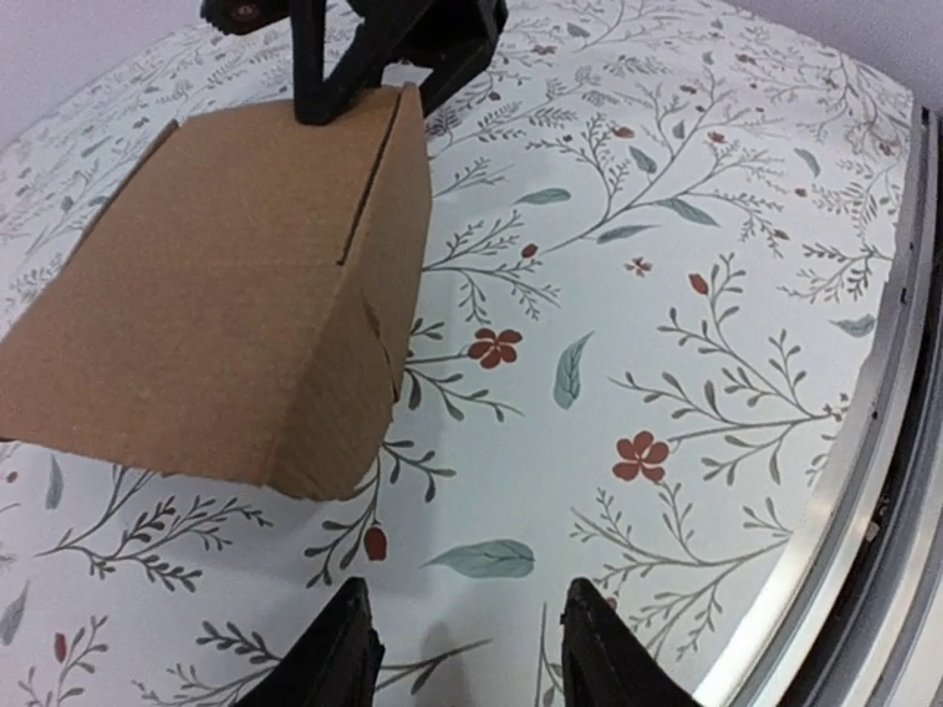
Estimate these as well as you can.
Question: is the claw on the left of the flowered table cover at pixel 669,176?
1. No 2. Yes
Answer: 2

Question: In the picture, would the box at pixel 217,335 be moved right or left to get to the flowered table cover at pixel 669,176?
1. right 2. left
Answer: 1

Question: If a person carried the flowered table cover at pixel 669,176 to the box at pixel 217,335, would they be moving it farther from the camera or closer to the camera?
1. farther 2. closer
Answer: 2

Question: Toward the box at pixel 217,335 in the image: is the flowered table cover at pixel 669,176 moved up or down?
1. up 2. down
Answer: 2

